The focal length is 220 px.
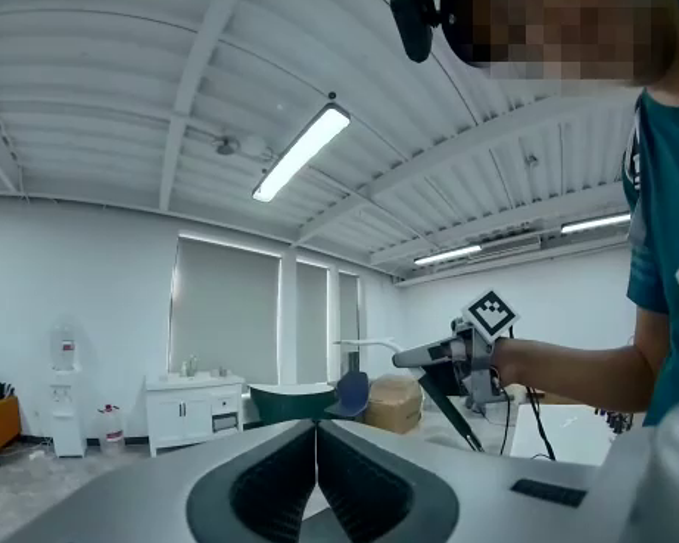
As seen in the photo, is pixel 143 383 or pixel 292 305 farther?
pixel 292 305

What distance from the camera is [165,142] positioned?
1.621 metres

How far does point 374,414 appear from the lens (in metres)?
2.444

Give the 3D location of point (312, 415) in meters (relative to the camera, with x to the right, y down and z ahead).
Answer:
(-0.327, 1.859, 2.467)

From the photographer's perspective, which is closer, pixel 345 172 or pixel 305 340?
pixel 345 172

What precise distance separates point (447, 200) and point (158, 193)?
146.90 inches

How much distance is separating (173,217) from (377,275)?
421.4cm

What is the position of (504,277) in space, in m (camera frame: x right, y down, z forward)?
(3.524, 0.018, 4.223)

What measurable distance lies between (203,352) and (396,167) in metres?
3.269

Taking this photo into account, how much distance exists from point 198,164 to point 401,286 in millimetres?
4890

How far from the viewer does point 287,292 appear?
11.857 feet

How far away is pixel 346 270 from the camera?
15.348 ft

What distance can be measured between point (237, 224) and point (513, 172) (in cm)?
358.0

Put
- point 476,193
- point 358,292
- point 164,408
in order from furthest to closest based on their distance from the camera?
point 358,292, point 476,193, point 164,408

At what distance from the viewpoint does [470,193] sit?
276.4 centimetres

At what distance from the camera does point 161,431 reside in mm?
1414

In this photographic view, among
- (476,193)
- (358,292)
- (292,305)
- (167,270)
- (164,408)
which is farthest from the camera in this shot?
(358,292)

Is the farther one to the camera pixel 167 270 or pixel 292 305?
pixel 292 305

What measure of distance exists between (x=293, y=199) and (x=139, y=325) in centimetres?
248.8

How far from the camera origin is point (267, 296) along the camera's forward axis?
3.406 meters

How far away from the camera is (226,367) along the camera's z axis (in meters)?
2.650

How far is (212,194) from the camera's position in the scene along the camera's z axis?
2.526m

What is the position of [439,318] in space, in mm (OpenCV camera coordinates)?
(2343, 1041, 4868)
